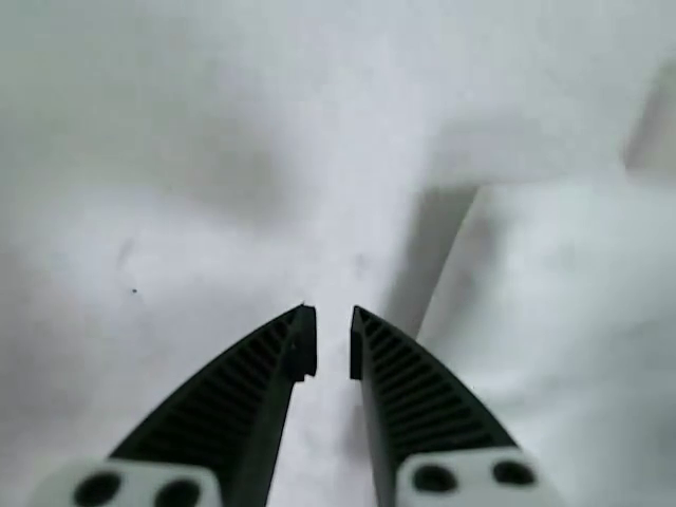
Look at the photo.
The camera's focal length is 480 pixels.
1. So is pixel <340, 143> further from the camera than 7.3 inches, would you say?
nope
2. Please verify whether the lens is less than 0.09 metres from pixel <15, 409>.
nope
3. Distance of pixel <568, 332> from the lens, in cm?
I'd estimate 16.8 centimetres.
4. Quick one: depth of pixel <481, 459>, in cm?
It's 7.6 centimetres away.
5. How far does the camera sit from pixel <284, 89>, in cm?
Depth: 13.5 centimetres.
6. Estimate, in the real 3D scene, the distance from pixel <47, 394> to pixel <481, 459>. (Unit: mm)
Somewhere around 159 millimetres.
